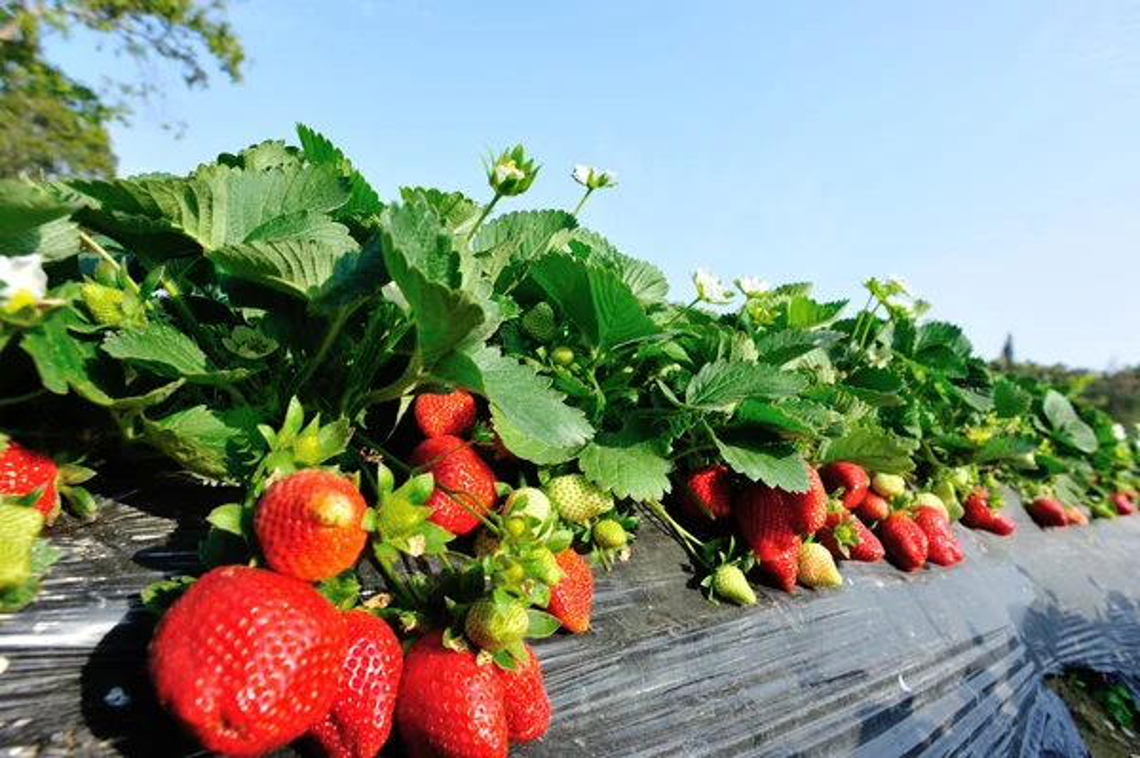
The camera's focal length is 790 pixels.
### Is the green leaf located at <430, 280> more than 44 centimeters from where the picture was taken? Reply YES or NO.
NO

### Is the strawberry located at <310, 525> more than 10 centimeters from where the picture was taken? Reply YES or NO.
YES

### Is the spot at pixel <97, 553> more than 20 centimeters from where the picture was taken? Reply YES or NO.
YES

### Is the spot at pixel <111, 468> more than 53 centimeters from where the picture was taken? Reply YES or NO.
NO

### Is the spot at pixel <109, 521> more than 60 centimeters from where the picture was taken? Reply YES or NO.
NO

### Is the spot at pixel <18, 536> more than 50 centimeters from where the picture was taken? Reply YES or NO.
NO

